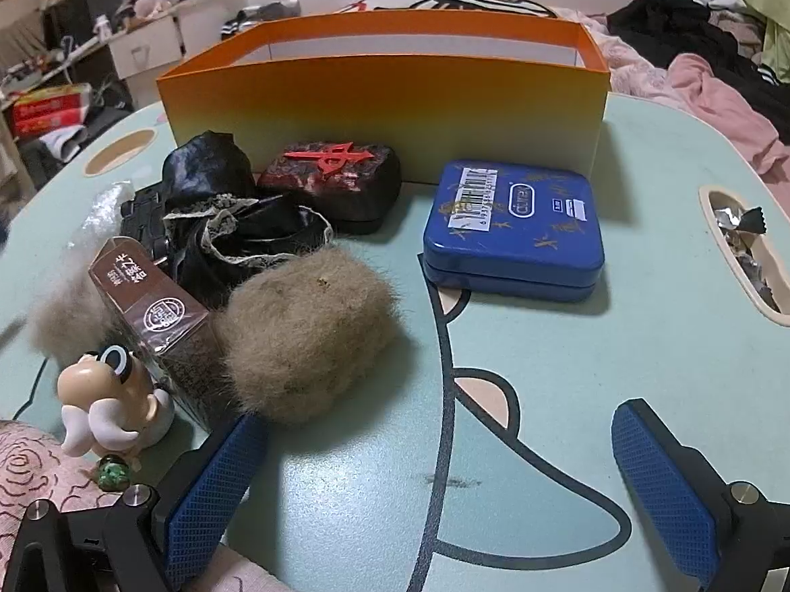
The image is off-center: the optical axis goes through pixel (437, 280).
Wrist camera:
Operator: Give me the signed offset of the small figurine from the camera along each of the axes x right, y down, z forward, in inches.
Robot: -3.4, 1.1, 3.3
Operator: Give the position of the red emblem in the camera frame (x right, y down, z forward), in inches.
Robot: -1.8, -2.1, 6.6
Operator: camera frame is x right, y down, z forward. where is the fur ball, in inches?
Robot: -1.3, 0.5, 4.1
